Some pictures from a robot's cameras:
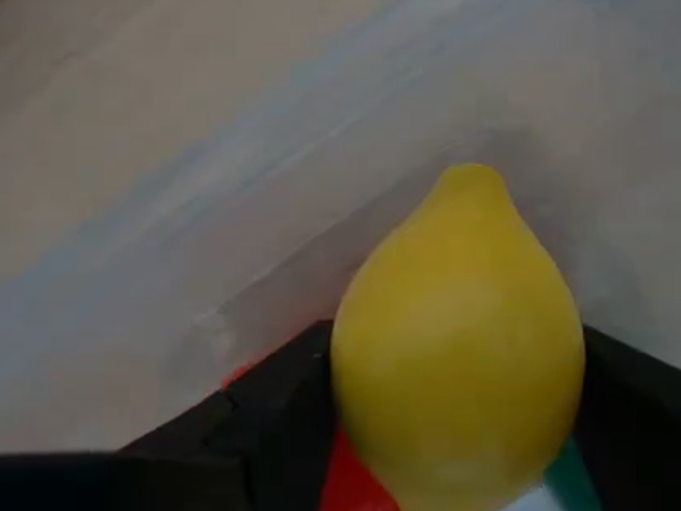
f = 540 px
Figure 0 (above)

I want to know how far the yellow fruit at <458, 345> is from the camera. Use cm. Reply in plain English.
The yellow fruit at <458, 345> has a depth from the camera of 7.7 cm.
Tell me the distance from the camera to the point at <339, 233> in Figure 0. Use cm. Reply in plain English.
From where the picture was taken, the point at <339, 233> in Figure 0 is about 14.2 cm away.
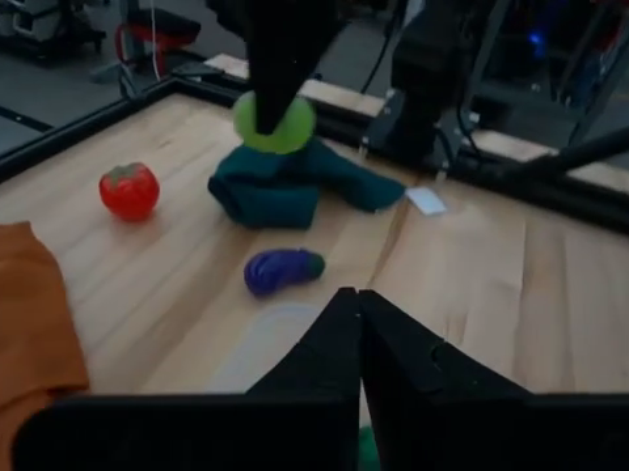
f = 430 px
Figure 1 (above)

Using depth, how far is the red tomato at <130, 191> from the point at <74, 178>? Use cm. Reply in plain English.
As the crow flies, the red tomato at <130, 191> to the point at <74, 178> is 11.8 cm.
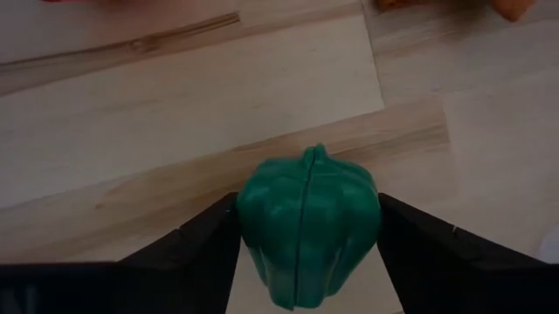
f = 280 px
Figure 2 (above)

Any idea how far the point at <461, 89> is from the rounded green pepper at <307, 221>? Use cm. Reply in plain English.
Going straight from the point at <461, 89> to the rounded green pepper at <307, 221> covers 9.8 cm.
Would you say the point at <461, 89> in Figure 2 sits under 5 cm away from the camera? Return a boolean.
False
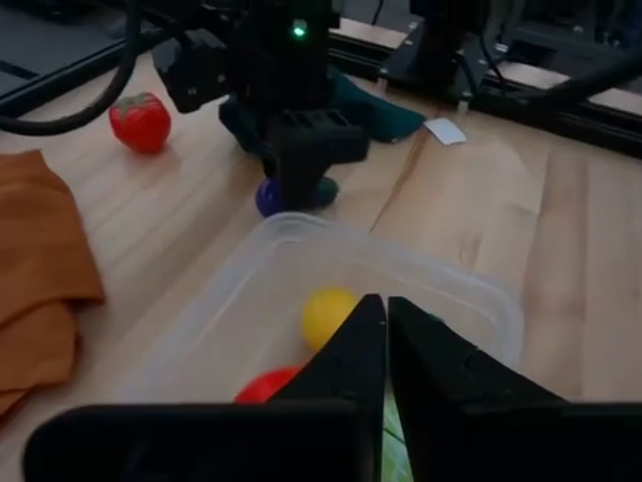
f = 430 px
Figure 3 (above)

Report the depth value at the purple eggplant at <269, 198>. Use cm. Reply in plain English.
The distance from the camera to the purple eggplant at <269, 198> is 36.6 cm.
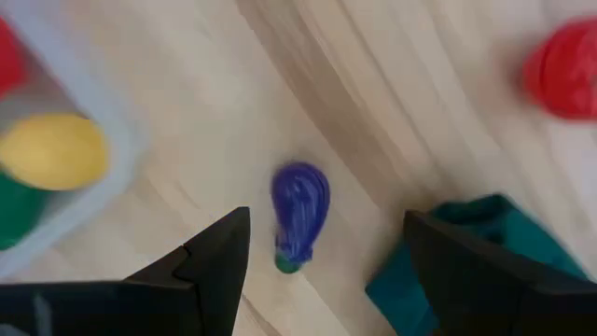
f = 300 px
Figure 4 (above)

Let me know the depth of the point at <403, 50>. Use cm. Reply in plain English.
In camera coordinates, the point at <403, 50> has a depth of 18.1 cm.
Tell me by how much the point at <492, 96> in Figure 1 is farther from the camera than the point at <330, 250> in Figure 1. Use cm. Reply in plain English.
With the point at <330, 250> in Figure 1 set to zero depth, the point at <492, 96> in Figure 1 sits at 171.0 cm.
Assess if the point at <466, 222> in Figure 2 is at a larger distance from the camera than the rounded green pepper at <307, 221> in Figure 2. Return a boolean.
True
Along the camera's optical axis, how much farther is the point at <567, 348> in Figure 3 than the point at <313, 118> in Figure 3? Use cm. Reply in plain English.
The point at <567, 348> in Figure 3 is farther from the camera than the point at <313, 118> in Figure 3 by 4.3 cm.
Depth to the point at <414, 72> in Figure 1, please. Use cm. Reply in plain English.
The distance between the camera and the point at <414, 72> in Figure 1 comes out to 49.4 cm.
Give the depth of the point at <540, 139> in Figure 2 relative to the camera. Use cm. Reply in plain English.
As far as I can tell, the point at <540, 139> in Figure 2 is 12.9 cm from the camera.
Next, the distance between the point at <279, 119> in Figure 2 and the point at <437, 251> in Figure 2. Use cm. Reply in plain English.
Going straight from the point at <279, 119> in Figure 2 to the point at <437, 251> in Figure 2 covers 7.7 cm.
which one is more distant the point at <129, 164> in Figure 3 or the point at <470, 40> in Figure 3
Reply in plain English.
Of the point at <129, 164> in Figure 3 and the point at <470, 40> in Figure 3, the one farther from the camera is the point at <470, 40> in Figure 3.
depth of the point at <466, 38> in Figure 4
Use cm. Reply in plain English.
From where the picture was taken, the point at <466, 38> in Figure 4 is about 17.9 cm away.
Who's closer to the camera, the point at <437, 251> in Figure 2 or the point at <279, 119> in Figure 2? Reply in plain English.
Measured from the camera, the closer of the point at <437, 251> in Figure 2 and the point at <279, 119> in Figure 2 is the point at <437, 251> in Figure 2.
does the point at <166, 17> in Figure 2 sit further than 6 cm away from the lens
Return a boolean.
True
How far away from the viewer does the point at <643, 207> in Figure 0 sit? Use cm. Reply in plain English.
The estimated depth of the point at <643, 207> in Figure 0 from the camera is 13.4 cm.
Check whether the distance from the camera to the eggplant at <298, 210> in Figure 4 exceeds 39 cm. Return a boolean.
False
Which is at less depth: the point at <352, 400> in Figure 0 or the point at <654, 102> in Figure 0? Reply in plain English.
The point at <352, 400> in Figure 0 and the point at <654, 102> in Figure 0 differ in depth, and the closer of them is the point at <352, 400> in Figure 0.
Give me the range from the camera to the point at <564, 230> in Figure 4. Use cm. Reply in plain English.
The distance from the camera to the point at <564, 230> in Figure 4 is 21.1 cm.
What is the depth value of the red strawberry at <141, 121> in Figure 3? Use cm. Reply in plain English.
From the lens, the red strawberry at <141, 121> in Figure 3 is about 41.1 cm away.
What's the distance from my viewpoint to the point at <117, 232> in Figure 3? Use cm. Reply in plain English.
The range from the camera to the point at <117, 232> in Figure 3 is 36.5 cm.
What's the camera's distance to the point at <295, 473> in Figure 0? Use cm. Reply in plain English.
The distance between the camera and the point at <295, 473> in Figure 0 comes out to 7.8 cm.
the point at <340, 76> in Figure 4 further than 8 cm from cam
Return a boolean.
True
